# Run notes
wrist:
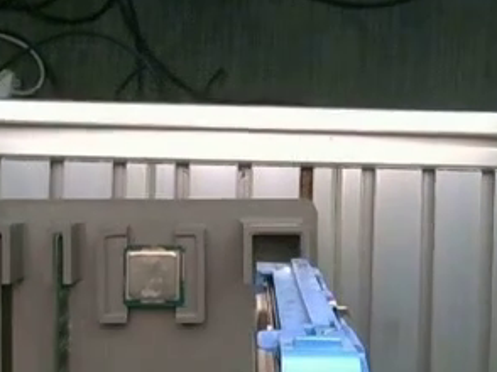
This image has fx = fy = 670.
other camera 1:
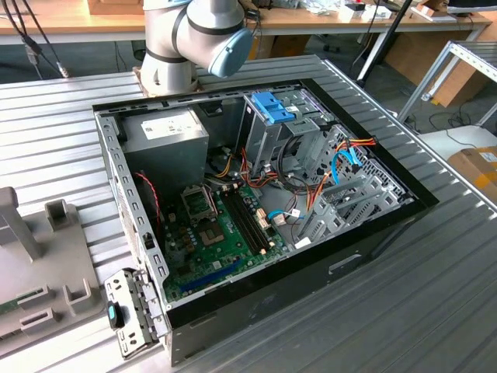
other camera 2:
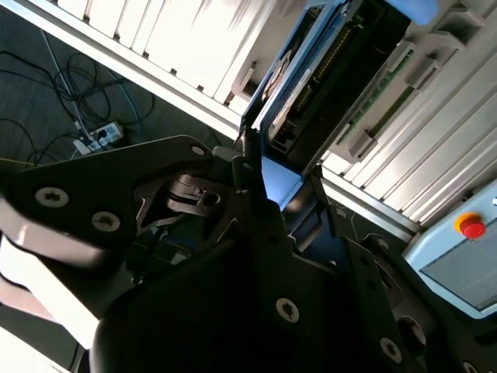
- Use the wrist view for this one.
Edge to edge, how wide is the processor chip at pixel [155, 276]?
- About 3.4cm.
